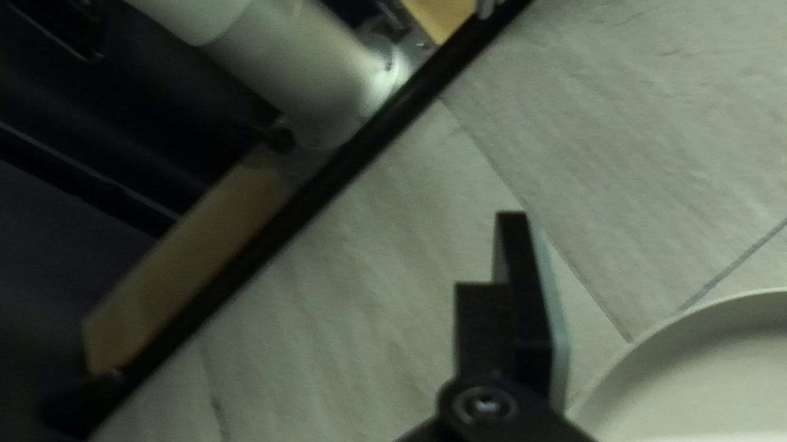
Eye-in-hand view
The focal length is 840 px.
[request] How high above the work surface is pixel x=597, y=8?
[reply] 0.0 cm
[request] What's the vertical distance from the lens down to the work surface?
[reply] 43.6 cm
